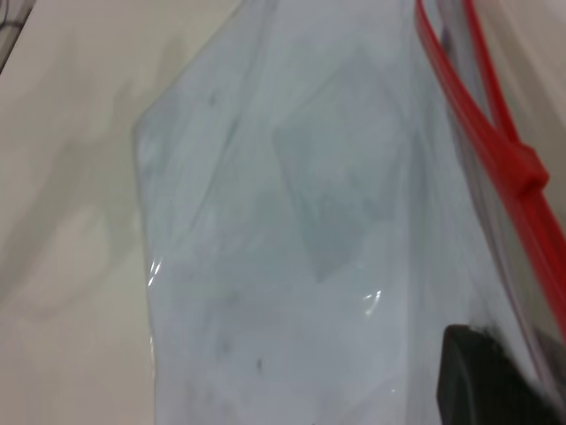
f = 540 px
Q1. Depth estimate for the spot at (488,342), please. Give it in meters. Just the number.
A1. 0.113

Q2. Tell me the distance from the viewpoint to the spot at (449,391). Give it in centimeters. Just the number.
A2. 11.5

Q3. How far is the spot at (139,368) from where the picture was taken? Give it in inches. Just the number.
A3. 10.8

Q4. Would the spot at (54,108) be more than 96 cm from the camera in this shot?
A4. nope

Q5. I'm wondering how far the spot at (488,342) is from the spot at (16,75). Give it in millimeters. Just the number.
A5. 514

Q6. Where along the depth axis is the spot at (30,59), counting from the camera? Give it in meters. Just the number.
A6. 0.497

